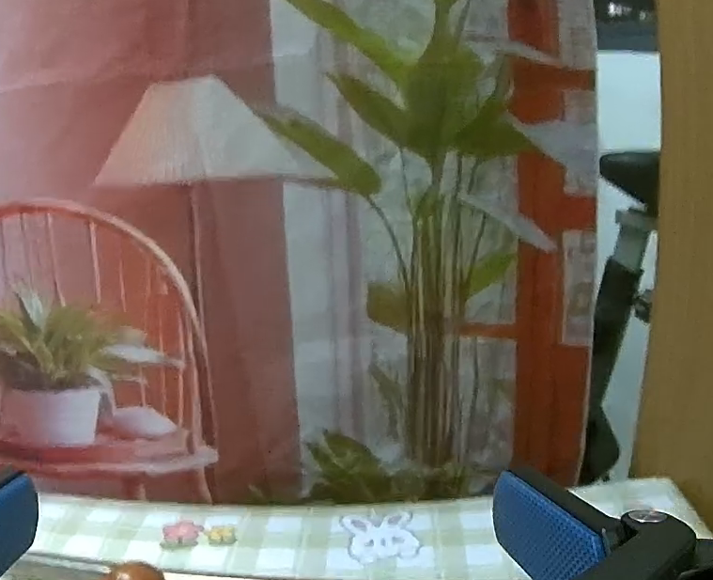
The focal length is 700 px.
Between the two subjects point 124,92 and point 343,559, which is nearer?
point 343,559

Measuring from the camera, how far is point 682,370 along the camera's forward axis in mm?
683

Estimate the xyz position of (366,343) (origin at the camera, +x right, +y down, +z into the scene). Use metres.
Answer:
(0.013, 0.066, 0.871)

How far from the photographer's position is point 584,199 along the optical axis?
0.834m

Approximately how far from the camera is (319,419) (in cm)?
89.9

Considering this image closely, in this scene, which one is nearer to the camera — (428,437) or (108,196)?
(108,196)

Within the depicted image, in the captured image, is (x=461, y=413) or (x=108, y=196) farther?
(x=461, y=413)

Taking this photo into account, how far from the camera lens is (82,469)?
0.901m

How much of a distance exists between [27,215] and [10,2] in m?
0.269

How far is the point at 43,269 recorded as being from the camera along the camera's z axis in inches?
32.17

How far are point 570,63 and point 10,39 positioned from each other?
672mm

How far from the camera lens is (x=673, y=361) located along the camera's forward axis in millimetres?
694

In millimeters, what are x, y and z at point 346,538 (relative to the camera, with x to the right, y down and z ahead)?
(-7, 243, 662)

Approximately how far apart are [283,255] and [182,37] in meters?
0.283

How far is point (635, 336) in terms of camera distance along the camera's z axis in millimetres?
1154

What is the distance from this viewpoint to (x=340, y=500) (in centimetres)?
93.0

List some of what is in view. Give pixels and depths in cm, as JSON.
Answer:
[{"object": "checked tablecloth", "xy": [280, 540], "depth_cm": 66.2}]

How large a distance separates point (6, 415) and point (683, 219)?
874mm
